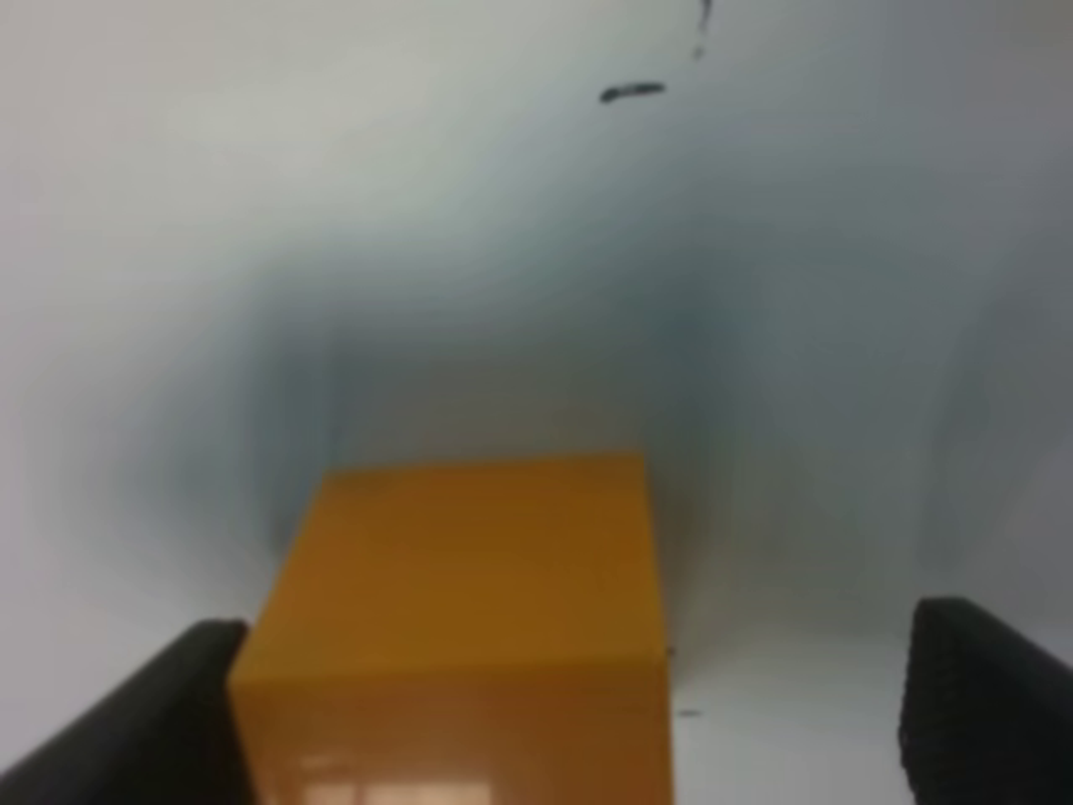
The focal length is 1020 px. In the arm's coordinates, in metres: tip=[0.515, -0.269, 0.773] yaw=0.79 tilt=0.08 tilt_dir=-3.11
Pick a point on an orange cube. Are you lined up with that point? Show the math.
Orange cube: pixel (460, 619)
Going straight down, the gripper lands at: (561, 658)
Offset right in the image ≈ -0.010 m
Offset up in the image ≈ 0.016 m
Image right, in the arm's axes = (cos(yaw), sin(yaw)) = (cos(0.79), sin(0.79)) = (0.704, 0.710)
Image up, in the arm's axes = (-sin(yaw), cos(yaw)) = (-0.710, 0.704)
Move = offset right × image right + offset up × image up = -0.010 × (0.704, 0.710) + 0.016 × (-0.710, 0.704) = (-0.018, 0.004) m
Goal = tip + move = (0.515, -0.269) + (-0.018, 0.004) = (0.497, -0.265) m
Distance to move = √((-0.018)² + 0.004²) = 0.018 m
Lined up (within 0.02 m)? 0.018 < 0.02, so yes
